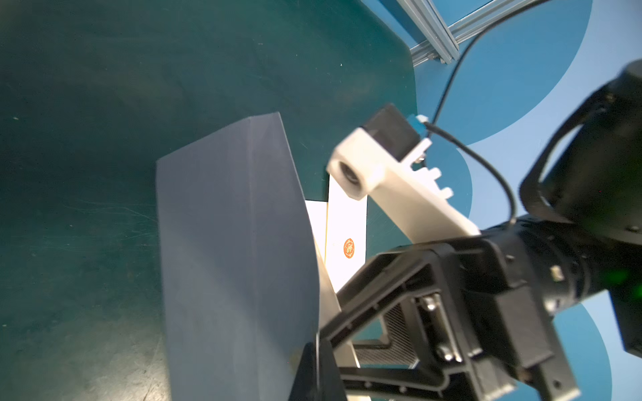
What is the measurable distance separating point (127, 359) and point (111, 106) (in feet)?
0.559

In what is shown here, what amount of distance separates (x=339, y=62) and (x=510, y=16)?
0.426 meters

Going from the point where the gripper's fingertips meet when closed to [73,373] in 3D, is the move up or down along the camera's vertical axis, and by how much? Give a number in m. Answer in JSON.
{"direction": "down", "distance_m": 0.043}

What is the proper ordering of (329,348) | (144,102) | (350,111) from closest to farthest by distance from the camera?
(329,348), (144,102), (350,111)

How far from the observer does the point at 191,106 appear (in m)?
0.198

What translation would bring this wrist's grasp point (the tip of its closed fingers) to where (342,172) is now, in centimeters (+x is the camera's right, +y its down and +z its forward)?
(1.3, -7.2, 2.4)

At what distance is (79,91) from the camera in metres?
0.149

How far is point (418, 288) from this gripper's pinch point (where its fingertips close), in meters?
0.054

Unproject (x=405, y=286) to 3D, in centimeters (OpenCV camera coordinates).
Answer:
(4.4, 3.3, 11.1)

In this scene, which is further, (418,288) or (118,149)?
(118,149)

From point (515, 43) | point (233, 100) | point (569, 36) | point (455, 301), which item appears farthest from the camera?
point (515, 43)

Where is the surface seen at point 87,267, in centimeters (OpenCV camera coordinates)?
(-15.2, 3.2, 14.8)

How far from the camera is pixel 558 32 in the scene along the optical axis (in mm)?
455

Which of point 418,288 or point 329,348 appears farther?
point 418,288

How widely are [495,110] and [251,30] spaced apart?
1.882ft

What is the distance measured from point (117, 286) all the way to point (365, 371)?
0.570 feet

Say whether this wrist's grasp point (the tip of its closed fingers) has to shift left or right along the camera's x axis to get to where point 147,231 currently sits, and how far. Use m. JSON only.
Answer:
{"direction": "left", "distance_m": 0.130}

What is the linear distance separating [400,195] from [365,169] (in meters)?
0.026

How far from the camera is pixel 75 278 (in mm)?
144

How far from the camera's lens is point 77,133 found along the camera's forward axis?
0.147m

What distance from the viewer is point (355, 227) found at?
1.213 feet

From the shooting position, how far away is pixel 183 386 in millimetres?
167

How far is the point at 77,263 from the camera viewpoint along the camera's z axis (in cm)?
14.5

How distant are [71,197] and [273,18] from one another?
263mm

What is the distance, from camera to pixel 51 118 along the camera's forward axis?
0.140m

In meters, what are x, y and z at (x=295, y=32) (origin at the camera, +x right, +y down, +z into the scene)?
(-0.028, -0.223, 0.291)

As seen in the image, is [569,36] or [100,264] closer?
[100,264]
